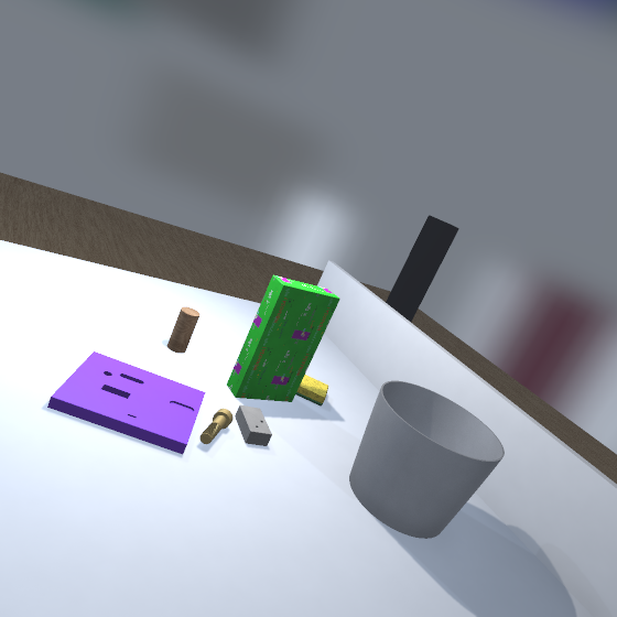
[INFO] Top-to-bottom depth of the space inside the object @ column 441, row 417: 168 millimetres
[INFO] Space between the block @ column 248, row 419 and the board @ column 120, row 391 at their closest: 65 millimetres
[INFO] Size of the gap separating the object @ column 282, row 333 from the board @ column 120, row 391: 81 millimetres
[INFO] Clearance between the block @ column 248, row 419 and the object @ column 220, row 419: 21 millimetres
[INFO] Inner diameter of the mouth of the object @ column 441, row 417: 217 millimetres
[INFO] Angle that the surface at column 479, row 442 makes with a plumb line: 6 deg
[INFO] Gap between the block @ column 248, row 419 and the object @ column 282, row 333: 66 millimetres
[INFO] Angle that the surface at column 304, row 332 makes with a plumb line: 0 deg
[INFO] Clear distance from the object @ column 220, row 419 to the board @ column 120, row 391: 15 millimetres
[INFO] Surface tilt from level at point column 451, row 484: 83 deg
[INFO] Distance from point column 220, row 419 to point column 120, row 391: 168 millimetres
